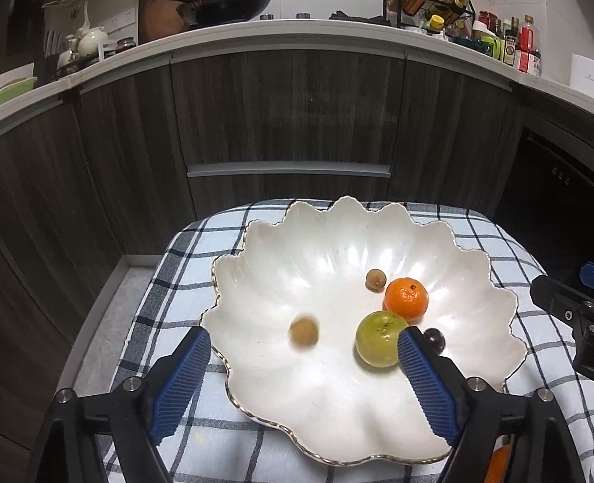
The range from the camera to the spot at column 207, row 231 is 14.6 inches.
The range from the camera to the spot at column 290, row 159 is 27.7 inches.
The range from the camera to the spot at column 173, row 332 is 9.5 inches.
The range from the camera to the spot at column 112, row 307 is 32.3 inches.
The range from the camera to the spot at column 271, row 324 is 9.6 inches.
The range from the camera to the spot at column 164, row 187 is 29.6 inches.
